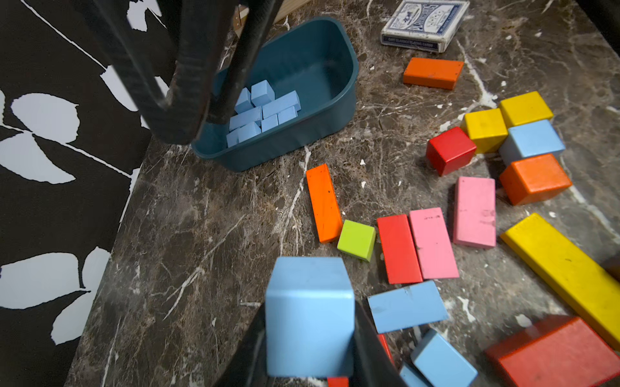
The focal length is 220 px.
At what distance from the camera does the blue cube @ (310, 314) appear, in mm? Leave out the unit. 72
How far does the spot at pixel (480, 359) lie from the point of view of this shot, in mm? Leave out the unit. 173
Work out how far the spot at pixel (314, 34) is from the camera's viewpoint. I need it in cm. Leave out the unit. 32.6
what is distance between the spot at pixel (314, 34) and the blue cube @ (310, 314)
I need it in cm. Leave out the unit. 35.9
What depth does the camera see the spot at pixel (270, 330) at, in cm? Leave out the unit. 7.3
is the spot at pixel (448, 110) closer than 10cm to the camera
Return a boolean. false
